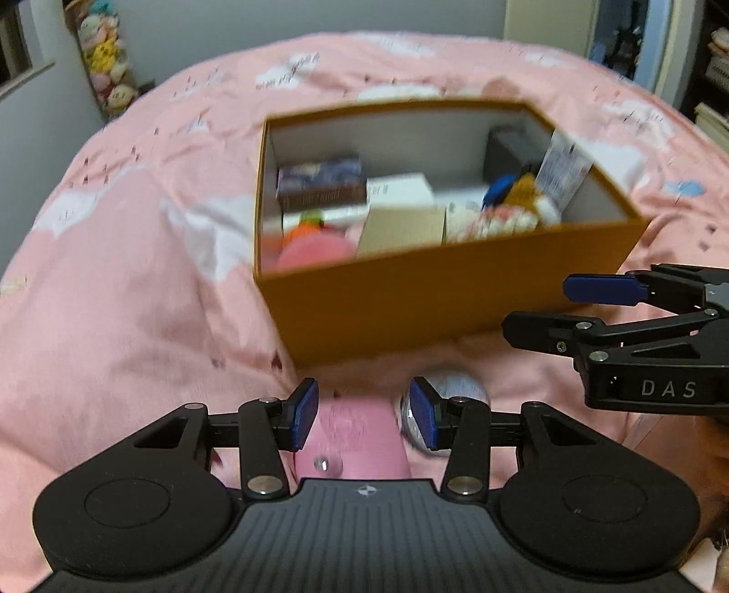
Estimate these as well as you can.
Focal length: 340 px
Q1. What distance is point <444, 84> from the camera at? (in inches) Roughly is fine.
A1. 19

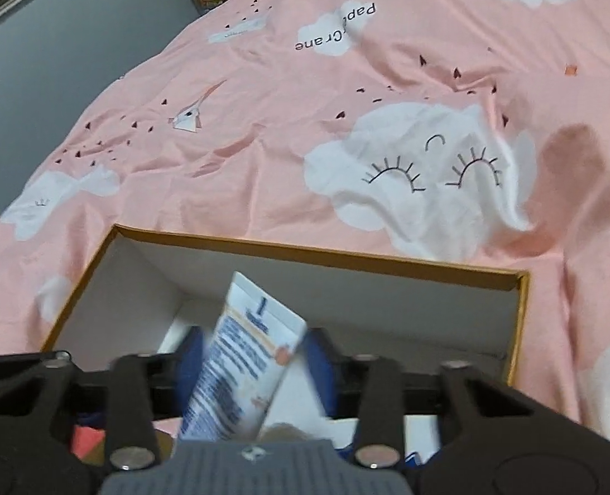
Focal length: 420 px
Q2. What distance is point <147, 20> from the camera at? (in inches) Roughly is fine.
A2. 66

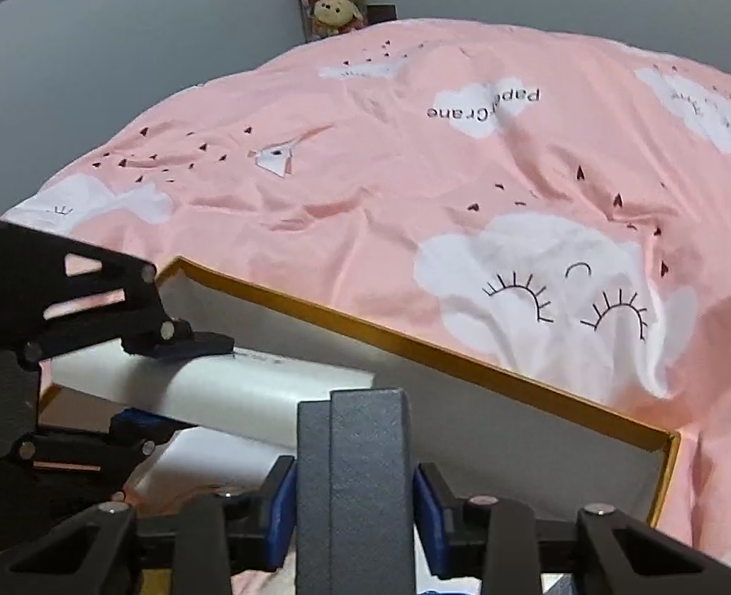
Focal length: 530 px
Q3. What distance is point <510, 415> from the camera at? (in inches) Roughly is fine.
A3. 10

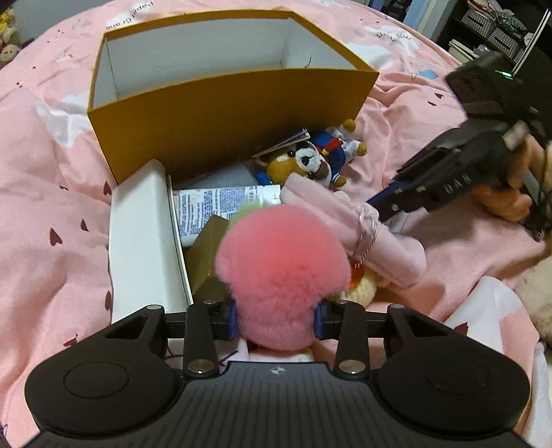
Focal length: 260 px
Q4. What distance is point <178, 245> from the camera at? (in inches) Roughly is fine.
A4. 7

